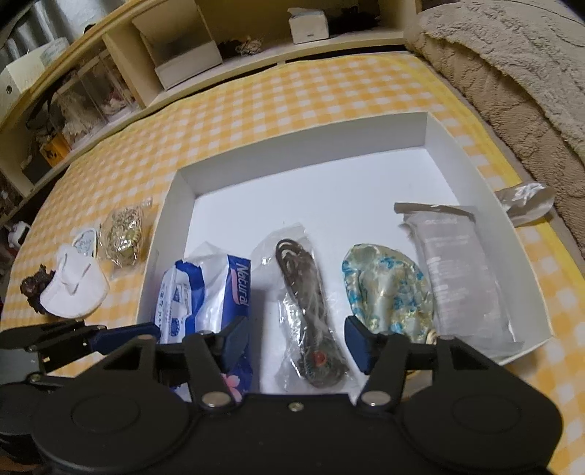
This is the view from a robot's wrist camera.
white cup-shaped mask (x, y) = (75, 292)
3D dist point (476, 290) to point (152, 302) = 276 mm
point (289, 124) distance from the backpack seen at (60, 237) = No backpack in this image
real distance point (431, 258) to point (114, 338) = 248 mm
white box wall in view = Yes
